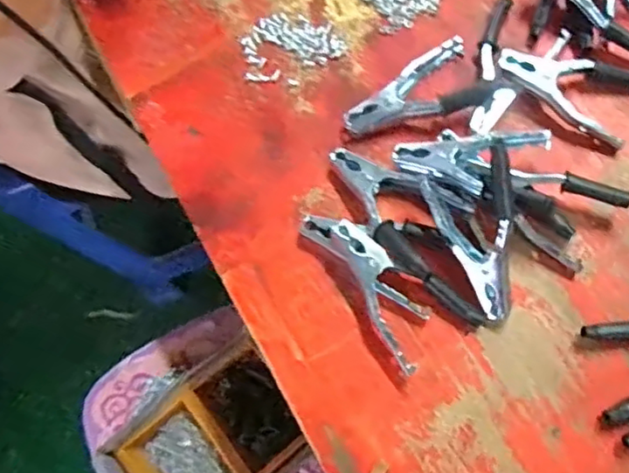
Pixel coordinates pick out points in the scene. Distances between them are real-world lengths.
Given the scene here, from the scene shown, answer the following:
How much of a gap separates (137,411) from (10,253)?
0.819 m

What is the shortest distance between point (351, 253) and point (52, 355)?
1252 mm

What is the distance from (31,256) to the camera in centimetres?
155.4

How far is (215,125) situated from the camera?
0.610 metres

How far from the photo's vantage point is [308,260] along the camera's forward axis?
0.569 metres

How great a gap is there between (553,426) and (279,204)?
1.027 ft

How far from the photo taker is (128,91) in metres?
0.634

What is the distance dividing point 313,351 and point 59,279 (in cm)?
116.2

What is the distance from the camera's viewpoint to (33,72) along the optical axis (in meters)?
0.684

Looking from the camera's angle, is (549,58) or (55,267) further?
(55,267)

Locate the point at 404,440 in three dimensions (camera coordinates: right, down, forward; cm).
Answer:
(7.9, 17.0, 51.2)

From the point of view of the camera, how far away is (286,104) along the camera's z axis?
59.9 centimetres

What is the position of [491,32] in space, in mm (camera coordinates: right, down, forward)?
(171, -195, 552)

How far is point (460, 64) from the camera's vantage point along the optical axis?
0.572m

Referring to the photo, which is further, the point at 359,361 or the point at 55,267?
the point at 55,267

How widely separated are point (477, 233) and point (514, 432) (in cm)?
17.2

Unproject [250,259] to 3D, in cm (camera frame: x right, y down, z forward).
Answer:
(-5.0, 1.9, 57.5)

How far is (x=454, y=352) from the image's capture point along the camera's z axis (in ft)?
1.706

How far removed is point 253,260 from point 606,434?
34.1 centimetres

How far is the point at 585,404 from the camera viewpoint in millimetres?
484
